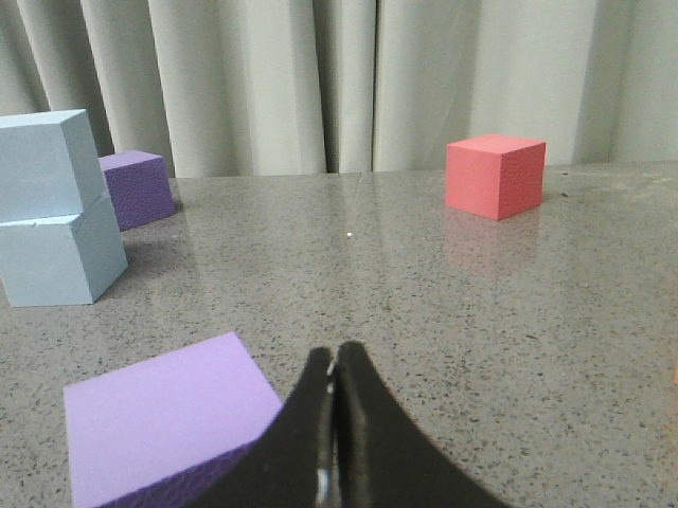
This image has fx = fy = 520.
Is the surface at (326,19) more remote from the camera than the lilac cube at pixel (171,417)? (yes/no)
yes
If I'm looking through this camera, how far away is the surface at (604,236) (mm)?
409 mm
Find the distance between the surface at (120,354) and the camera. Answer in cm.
30.5 cm
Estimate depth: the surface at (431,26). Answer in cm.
56.7 cm
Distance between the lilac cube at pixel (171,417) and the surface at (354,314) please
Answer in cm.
17.4 cm
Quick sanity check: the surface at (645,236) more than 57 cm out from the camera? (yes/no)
no
